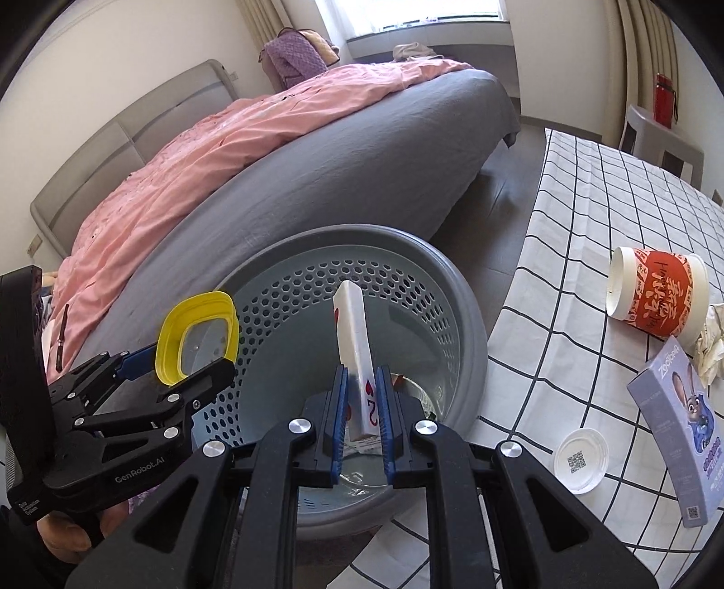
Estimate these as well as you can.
Q1. So how far away from us is point (266, 220) in this picture (cm)? Number only.
A1. 32.9

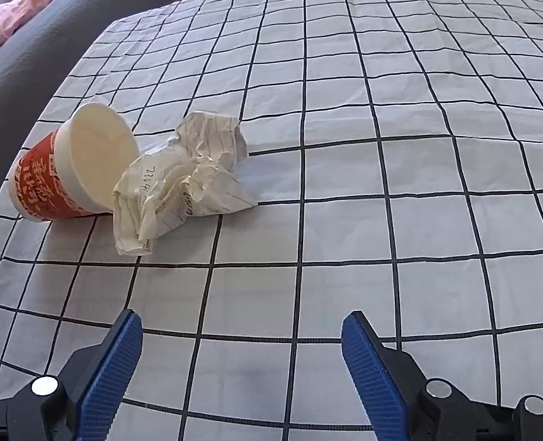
Q2. So how far away from us is the paper @ (184, 177) in this picture (cm)? Number only.
A2. 18.6

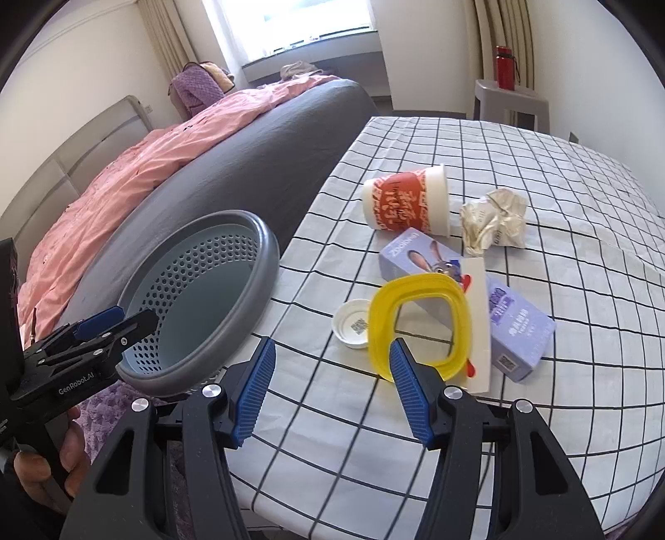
Q3. So how far away from us is point (197, 296) in this picture (cm)? Number only.
A3. 40.7

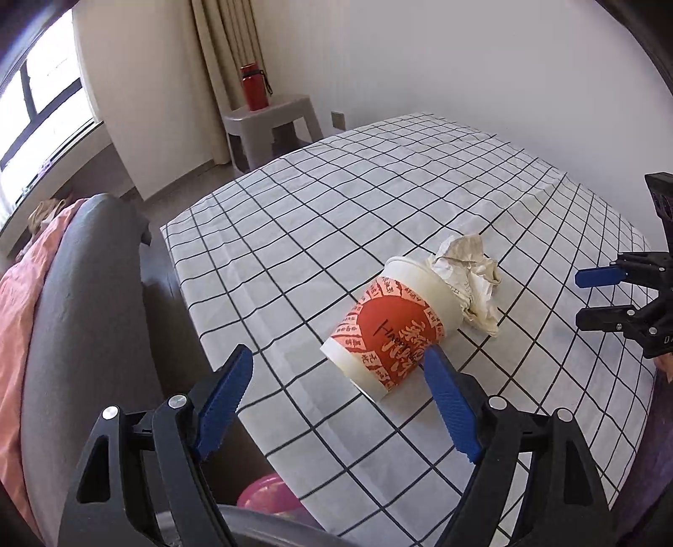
Q4. So how far away from us is the cup @ (385, 333) in this picture (cm)? Number only.
A4. 14.4

